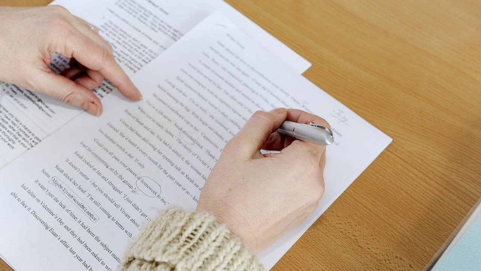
(1) Could you estimate how far the silver pen is from the camera? Answer in centimetres. Round it. Spell it out.
Solution: forty-six centimetres
